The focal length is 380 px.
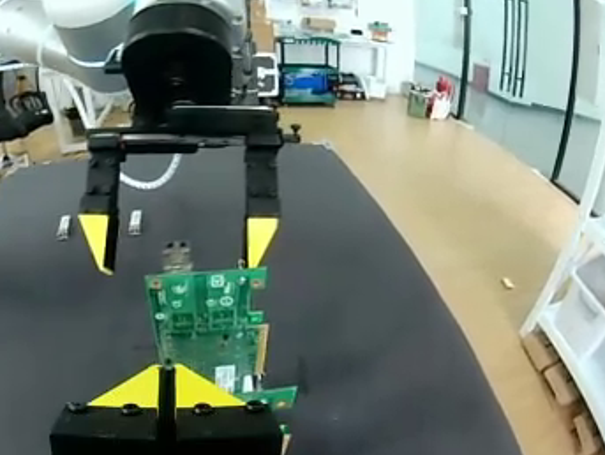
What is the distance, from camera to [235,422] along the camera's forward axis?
0.077 meters

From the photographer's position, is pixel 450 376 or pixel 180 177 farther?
pixel 180 177

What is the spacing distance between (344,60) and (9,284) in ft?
14.069

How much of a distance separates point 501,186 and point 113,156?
2823mm

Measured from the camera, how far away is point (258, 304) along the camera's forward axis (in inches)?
14.79

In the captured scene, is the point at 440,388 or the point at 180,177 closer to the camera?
the point at 440,388

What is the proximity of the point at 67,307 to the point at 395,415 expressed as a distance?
1.121ft

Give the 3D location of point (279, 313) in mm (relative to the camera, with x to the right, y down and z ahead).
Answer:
(-21, 85, 367)

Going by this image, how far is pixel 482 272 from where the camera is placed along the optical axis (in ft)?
5.419

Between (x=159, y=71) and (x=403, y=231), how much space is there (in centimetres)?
178.8

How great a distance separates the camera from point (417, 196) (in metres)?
2.209

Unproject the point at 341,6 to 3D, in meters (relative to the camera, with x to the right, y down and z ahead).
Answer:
(0.622, -2.470, 3.729)

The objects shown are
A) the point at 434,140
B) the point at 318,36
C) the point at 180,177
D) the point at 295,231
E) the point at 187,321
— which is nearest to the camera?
the point at 187,321

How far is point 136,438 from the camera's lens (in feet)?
0.210

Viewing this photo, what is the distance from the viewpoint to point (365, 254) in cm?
46.0

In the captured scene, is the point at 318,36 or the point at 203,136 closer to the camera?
the point at 203,136

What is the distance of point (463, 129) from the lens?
11.644 feet

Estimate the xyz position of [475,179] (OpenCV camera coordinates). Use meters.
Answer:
(1.305, -0.346, 2.534)

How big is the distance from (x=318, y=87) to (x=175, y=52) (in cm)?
382.0

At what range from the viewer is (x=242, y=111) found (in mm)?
236

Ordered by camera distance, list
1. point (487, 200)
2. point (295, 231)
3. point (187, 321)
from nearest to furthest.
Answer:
point (187, 321)
point (295, 231)
point (487, 200)

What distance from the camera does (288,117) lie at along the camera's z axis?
335.3 cm

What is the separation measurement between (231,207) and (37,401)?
366 millimetres
